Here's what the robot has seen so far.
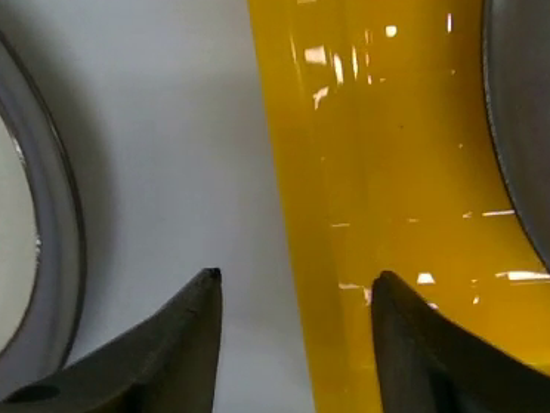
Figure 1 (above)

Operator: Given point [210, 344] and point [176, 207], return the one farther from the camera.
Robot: point [176, 207]
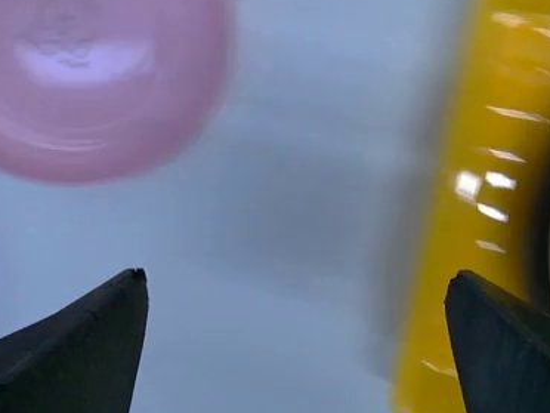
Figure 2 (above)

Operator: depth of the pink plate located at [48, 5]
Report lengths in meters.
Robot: 0.372 metres
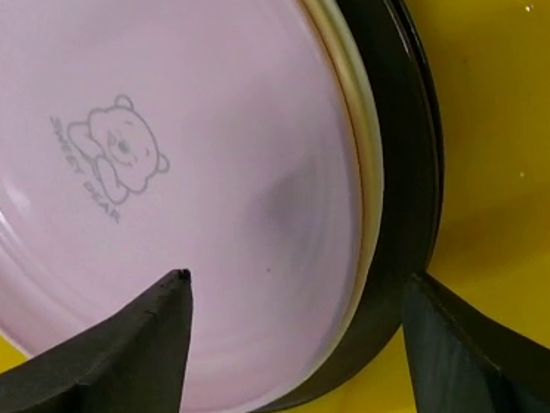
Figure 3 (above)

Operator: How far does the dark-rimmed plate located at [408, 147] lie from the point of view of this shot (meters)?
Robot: 0.161 metres
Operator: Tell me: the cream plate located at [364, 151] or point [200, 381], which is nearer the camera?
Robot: the cream plate located at [364, 151]
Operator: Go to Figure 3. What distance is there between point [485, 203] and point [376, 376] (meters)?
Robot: 0.071 metres
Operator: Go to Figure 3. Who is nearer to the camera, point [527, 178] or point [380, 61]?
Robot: point [380, 61]
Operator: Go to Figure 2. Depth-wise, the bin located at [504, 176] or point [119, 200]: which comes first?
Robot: the bin located at [504, 176]
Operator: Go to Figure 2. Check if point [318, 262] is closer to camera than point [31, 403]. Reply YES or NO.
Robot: NO
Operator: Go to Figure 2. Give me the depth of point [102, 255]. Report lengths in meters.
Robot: 0.403 metres
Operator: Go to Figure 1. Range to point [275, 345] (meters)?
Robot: 0.220 metres
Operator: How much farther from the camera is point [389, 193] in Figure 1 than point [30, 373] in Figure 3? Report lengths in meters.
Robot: 0.097 metres
